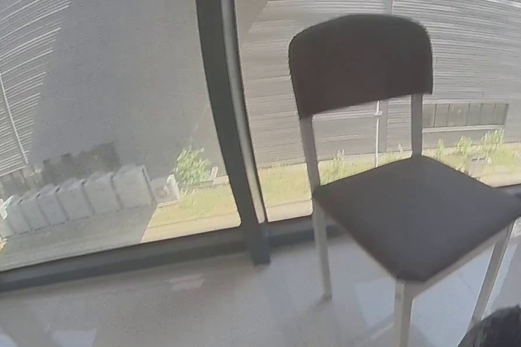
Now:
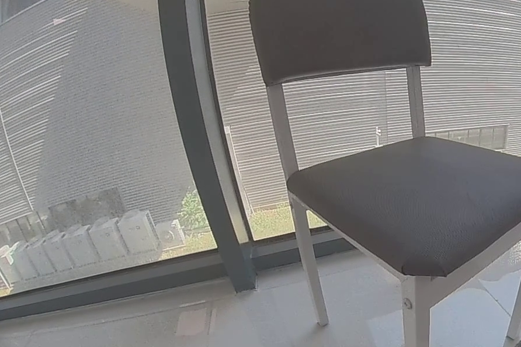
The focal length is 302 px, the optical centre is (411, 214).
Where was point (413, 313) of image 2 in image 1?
[400, 303]
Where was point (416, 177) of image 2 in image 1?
[411, 202]
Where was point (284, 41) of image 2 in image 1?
[315, 84]
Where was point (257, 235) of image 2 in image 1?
[270, 210]
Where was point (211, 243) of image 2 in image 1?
[231, 219]
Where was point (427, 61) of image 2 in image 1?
[429, 90]
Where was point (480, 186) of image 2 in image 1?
[456, 215]
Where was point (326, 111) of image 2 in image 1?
[339, 116]
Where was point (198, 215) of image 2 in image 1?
[221, 197]
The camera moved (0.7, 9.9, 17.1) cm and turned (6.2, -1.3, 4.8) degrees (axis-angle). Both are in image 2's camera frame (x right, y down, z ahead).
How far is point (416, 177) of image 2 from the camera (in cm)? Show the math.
Same point in image 1: (411, 202)
Lens distortion: small
With the camera's turn undone = (411, 202) rotated by (-6.2, 1.3, -4.8) degrees = (418, 234)
Disparity in y = 234 - 177 = 57 px
Pixels from centre = 234 - 214 = 20 px
Depth = (focal length * move down - pixels from centre * move ahead) / disparity = (302 * 9.9 - 20 * 17.1) / 57 = (2989.8 - 342) / 57 = 2647.8 / 57 = 46.5 cm
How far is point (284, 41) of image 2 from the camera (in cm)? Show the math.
Same point in image 1: (315, 84)
Lens distortion: too large to triangulate
Depth ~ 43.9 cm
